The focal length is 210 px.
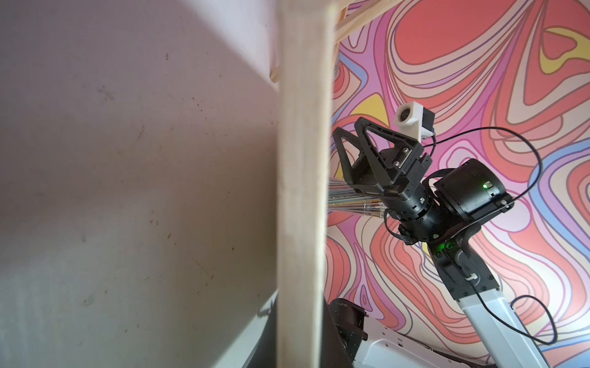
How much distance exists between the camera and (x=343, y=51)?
0.626 meters

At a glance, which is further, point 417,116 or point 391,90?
point 391,90

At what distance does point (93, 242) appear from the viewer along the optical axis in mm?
120

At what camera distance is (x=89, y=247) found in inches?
4.69

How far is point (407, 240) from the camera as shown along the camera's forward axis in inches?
13.22

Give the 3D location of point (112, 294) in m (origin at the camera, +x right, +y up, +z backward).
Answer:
(-0.117, -0.068, -0.131)

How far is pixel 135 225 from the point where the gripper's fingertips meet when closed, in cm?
12.1

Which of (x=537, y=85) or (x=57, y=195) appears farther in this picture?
(x=537, y=85)

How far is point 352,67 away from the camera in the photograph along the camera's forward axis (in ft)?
2.035

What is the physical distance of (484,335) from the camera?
0.301 m

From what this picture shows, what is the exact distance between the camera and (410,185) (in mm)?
257

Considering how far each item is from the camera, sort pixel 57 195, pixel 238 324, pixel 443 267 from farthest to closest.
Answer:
pixel 443 267 → pixel 238 324 → pixel 57 195

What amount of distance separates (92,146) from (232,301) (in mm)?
205

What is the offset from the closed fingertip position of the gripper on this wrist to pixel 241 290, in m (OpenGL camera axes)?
(-0.071, -0.082, -0.169)

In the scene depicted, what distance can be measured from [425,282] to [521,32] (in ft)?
2.107

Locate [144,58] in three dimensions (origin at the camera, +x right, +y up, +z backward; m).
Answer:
(-0.104, 0.079, -0.141)

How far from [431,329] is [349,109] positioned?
2.238ft

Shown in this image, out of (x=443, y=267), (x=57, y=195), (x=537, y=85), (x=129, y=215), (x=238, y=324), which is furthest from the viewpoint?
(x=537, y=85)

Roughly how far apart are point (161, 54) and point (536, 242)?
81.9cm

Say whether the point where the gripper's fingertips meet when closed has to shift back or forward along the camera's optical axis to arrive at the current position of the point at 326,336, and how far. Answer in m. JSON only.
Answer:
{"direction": "back", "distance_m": 0.031}

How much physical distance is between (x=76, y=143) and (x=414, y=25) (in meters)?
0.724

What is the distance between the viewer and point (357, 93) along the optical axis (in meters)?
0.623

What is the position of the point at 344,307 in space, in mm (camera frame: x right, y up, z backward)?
(95, -231, -401)

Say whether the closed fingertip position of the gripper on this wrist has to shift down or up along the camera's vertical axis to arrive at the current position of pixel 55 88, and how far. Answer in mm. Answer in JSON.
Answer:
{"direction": "up", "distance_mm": 94}

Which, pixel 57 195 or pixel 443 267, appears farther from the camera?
pixel 443 267

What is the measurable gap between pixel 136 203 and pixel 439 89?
0.681 meters

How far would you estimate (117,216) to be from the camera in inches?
5.16
